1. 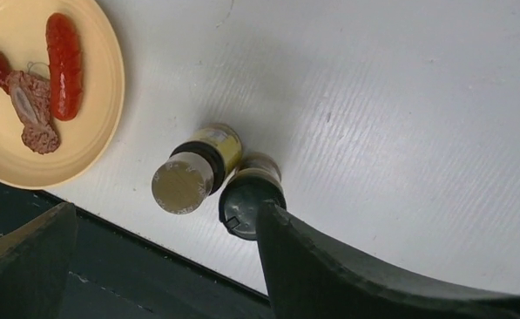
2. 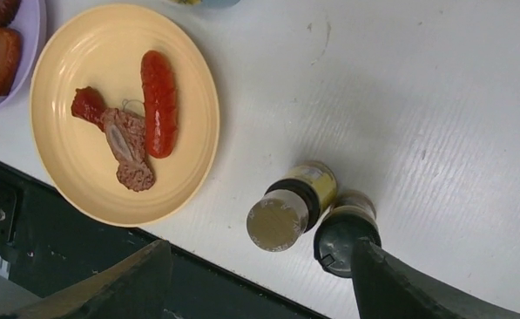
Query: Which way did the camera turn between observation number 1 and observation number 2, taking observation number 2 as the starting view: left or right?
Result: right
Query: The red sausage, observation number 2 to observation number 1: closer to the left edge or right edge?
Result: left edge
